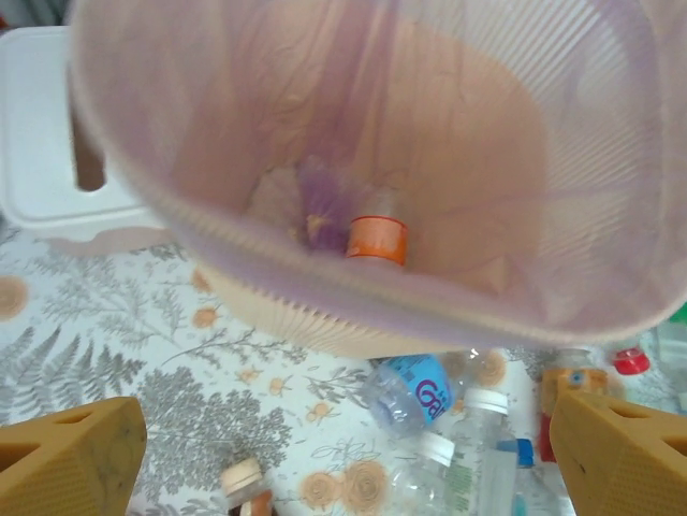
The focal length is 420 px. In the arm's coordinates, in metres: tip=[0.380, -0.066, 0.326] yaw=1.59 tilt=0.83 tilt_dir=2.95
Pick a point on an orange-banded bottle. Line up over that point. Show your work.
Orange-banded bottle: at (376, 239)
Spot straight below the gripper: (275, 418)
Error right in the picture ≈ 0.083 m
Error up in the picture ≈ 0.153 m
Picture right, in the arm's axes = (cos(yaw), sin(yaw)) = (cos(1.59), sin(1.59)) = (-0.019, 1.000)
Picture up, in the arm's axes = (-sin(yaw), cos(yaw)) = (-1.000, -0.019)
Move = error right · picture right + error up · picture up = 0.083 · (-0.019, 1.000) + 0.153 · (-1.000, -0.019) = (-0.155, 0.080) m
Target = tip + move = (0.380, -0.066) + (-0.155, 0.080) = (0.225, 0.014) m
Length of the move = √((-0.155)² + 0.080²) = 0.174 m
Lined up already (within 0.02 m)? 0.174 ≥ 0.02, so no
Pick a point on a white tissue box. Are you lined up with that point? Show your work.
White tissue box: at (54, 141)
Spot straight below the gripper: (275, 418)
Error right in the picture ≈ -0.192 m
Error up in the picture ≈ 0.213 m
Picture right, in the arm's axes = (cos(yaw), sin(yaw)) = (cos(1.59), sin(1.59)) = (-0.019, 1.000)
Picture up, in the arm's axes = (-sin(yaw), cos(yaw)) = (-1.000, -0.019)
Move = error right · picture right + error up · picture up = -0.192 · (-0.019, 1.000) + 0.213 · (-1.000, -0.019) = (-0.209, -0.196) m
Target = tip + move = (0.380, -0.066) + (-0.209, -0.196) = (0.171, -0.262) m
Length of the move = √((-0.209)² + (-0.196)²) = 0.287 m
Lined up (within 0.02 m)? 0.287 ≥ 0.02, so no
